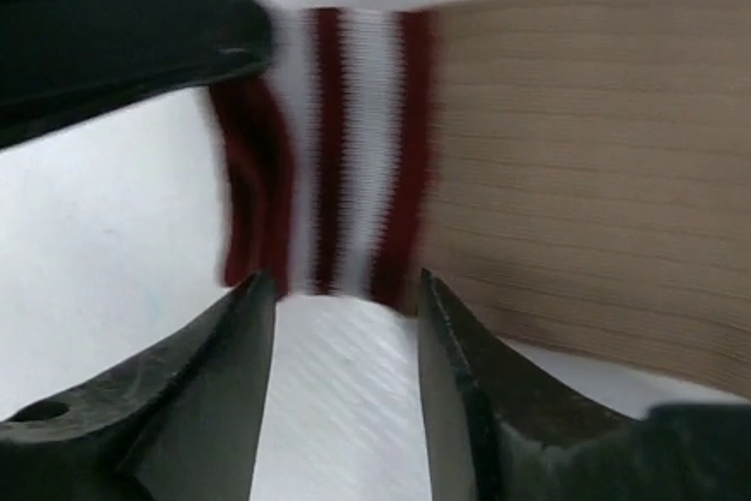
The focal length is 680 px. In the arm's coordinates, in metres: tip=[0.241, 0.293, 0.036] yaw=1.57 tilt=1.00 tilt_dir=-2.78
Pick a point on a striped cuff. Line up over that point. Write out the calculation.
Striped cuff: pixel (324, 134)
Spot straight below the gripper: (394, 285)
Error right in the image: about -0.020 m
Error up in the image: about 0.039 m
Image right, in the arm's axes = (cos(yaw), sin(yaw)) = (cos(1.57), sin(1.57)) = (0.001, 1.000)
Image up, in the arm's axes = (-sin(yaw), cos(yaw)) = (-1.000, 0.001)
Move = error right * image right + error up * image up = -0.020 * (0.001, 1.000) + 0.039 * (-1.000, 0.001) = (-0.039, -0.020) m
Target = tip + move = (0.241, 0.293) + (-0.039, -0.020) = (0.202, 0.273) m
Length of the move = sqrt((-0.039)^2 + (-0.020)^2) = 0.044 m
Lined up before the move (within 0.02 m)? 0.044 >= 0.02, so no
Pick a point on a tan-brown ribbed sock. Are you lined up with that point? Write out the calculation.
Tan-brown ribbed sock: pixel (667, 191)
Spot straight below the gripper: (394, 285)
Error right in the image: about 0.064 m
Error up in the image: about 0.021 m
Image right, in the arm's axes = (cos(yaw), sin(yaw)) = (cos(1.57), sin(1.57)) = (0.001, 1.000)
Image up, in the arm's axes = (-sin(yaw), cos(yaw)) = (-1.000, 0.001)
Move = error right * image right + error up * image up = 0.064 * (0.001, 1.000) + 0.021 * (-1.000, 0.001) = (-0.021, 0.064) m
Target = tip + move = (0.241, 0.293) + (-0.021, 0.064) = (0.220, 0.357) m
Length of the move = sqrt((-0.021)^2 + 0.064^2) = 0.067 m
Lined up (within 0.02 m)? 0.067 >= 0.02, so no
